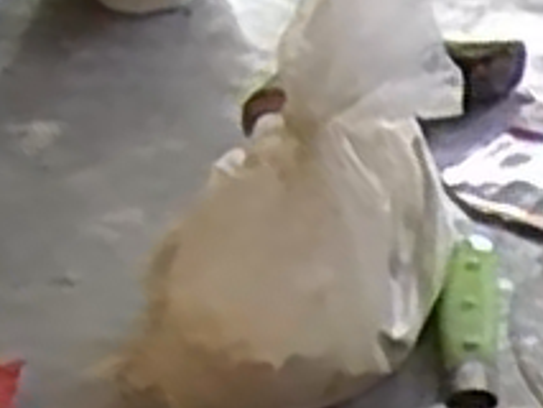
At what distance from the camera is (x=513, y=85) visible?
0.816 meters

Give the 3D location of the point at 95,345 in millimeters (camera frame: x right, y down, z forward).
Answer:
(-64, 52, 614)

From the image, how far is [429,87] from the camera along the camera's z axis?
0.483m

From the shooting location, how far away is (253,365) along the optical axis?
1.728 feet

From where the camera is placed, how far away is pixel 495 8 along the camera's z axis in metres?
0.918

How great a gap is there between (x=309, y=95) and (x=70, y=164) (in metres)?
0.308

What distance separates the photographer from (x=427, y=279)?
614 mm

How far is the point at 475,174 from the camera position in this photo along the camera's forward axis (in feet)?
2.416

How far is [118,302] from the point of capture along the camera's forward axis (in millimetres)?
643

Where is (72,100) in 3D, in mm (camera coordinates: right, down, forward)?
(-94, -49, 798)

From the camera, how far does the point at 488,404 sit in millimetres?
585

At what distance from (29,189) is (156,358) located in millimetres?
145

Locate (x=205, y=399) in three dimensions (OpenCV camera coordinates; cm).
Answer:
(-2.2, 6.5, 56.4)

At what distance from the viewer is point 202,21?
2.939 feet
